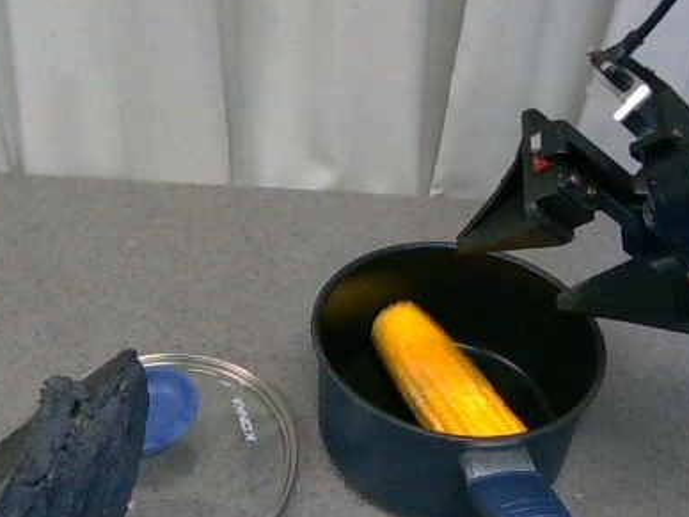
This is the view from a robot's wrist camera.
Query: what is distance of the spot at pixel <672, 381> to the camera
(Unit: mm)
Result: 504
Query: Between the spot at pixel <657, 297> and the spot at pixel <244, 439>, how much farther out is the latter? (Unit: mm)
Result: 107
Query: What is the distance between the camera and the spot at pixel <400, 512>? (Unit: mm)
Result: 395
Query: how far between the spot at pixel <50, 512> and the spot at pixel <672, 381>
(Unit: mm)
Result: 510
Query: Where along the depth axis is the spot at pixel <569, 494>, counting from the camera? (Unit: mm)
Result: 418
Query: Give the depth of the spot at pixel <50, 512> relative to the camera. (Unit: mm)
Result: 75
